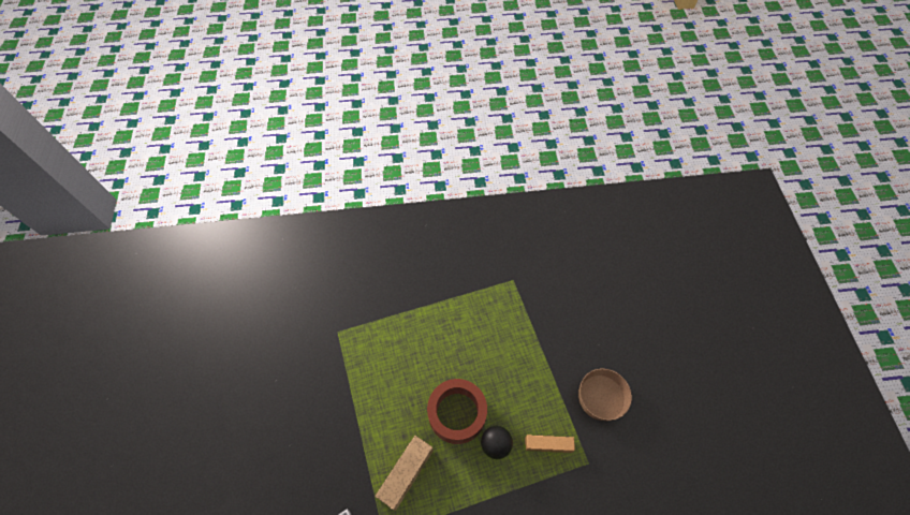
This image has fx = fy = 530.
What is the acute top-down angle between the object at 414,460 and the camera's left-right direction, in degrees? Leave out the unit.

57

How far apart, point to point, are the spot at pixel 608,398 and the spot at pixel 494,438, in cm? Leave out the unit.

24

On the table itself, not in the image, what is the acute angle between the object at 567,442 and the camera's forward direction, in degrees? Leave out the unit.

87

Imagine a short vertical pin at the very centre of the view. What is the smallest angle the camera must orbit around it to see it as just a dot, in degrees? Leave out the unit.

28

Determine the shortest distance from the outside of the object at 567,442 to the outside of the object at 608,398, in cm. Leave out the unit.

5

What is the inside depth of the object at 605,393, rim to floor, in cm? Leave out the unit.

3

